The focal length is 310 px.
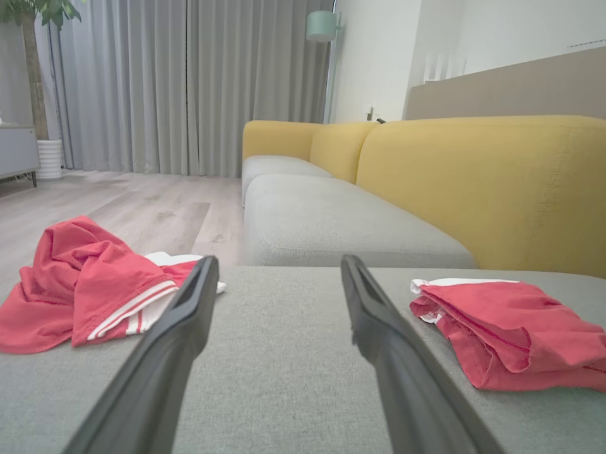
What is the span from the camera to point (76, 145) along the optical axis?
10.600 feet

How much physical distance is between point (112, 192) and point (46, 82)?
1621 mm

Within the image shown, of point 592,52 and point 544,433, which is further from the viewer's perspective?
point 592,52

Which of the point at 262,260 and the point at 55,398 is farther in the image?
the point at 262,260

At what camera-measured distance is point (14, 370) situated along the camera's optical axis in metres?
0.234

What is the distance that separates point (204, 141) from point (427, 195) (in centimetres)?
299.3

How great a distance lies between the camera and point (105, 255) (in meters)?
0.323

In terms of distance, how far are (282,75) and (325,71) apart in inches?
19.32

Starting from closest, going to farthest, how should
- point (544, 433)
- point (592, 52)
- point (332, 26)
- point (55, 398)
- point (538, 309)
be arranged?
point (55, 398) → point (544, 433) → point (538, 309) → point (592, 52) → point (332, 26)

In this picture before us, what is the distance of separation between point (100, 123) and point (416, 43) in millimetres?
3190

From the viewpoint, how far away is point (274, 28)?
3.340m

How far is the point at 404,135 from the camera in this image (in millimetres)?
1324

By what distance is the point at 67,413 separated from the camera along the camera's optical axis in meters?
0.203

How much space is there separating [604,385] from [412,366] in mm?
327

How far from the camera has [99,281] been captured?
0.978ft

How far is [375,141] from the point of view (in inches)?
62.05

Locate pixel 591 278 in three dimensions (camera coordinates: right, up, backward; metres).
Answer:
(0.556, -0.099, -0.612)

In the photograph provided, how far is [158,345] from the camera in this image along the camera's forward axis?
6.4 cm

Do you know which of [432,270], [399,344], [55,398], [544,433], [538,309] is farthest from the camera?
[432,270]

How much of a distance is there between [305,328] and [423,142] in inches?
40.57

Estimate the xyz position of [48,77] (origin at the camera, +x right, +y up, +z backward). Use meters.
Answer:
(-2.603, 1.552, -2.945)

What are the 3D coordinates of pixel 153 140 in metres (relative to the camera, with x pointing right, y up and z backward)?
(-1.685, 0.977, -3.392)

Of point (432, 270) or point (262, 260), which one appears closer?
point (432, 270)
